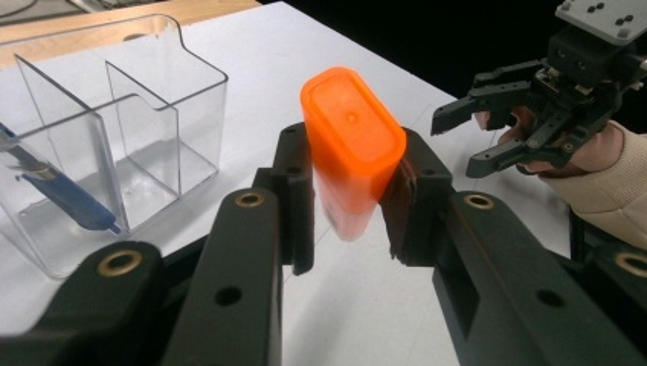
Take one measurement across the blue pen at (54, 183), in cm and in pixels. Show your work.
True span: about 1.1 cm
Endpoints: (46, 194), (62, 174)
Span in the image = sqrt((62 - 46)^2 + (194 - 174)^2) = 26 px
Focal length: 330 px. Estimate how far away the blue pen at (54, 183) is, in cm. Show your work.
Distance from the camera = focal length * true span / span in the image = 330 * 1.1 / 26 = 14.0 cm
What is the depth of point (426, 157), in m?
0.093
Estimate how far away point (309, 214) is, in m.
0.088
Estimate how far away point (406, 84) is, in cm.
47.3
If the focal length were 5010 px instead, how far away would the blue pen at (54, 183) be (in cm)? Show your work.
Distance from the camera = focal length * true span / span in the image = 5010 * 1.1 / 26 = 212.0 cm
